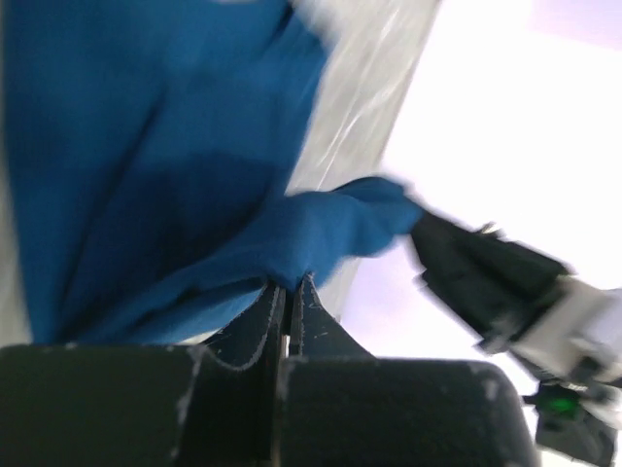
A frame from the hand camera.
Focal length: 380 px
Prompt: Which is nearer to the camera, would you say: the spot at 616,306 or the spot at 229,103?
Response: The spot at 616,306

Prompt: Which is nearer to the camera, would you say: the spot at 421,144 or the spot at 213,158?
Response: The spot at 213,158

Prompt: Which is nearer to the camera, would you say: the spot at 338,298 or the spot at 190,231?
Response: The spot at 190,231

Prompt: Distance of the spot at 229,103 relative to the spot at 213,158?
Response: About 1.5 inches

